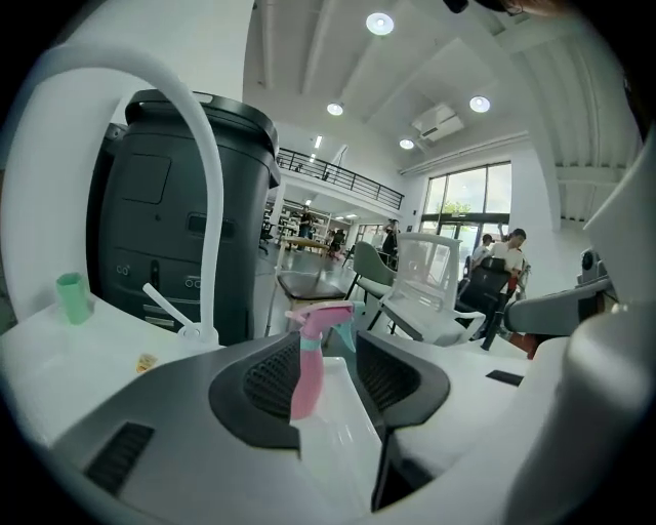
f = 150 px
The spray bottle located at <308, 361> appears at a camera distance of 17 cm.
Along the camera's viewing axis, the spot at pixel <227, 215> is 36 cm out.
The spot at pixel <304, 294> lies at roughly 83 cm from the camera.
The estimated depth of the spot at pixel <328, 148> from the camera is 505 cm.
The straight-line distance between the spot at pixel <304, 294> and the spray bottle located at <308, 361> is 66 cm.
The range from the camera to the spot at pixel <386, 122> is 422 cm.
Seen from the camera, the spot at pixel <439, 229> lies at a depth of 484 cm.
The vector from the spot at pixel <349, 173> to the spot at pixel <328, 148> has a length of 125 cm.
